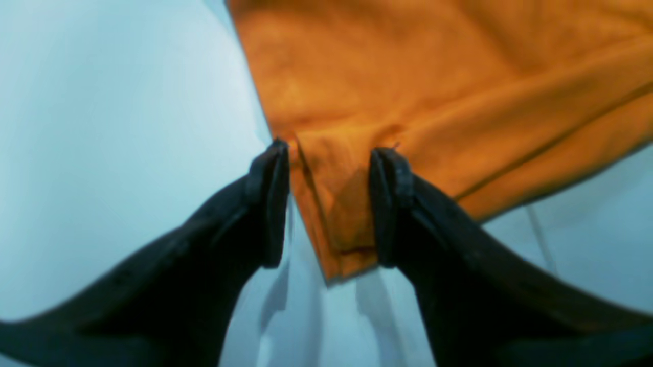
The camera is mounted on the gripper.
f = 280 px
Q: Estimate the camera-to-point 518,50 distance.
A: 14.6 cm
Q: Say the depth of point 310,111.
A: 13.7 cm
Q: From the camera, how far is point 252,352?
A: 15.1 cm
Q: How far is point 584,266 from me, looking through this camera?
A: 15.6 cm
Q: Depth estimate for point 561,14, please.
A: 14.8 cm
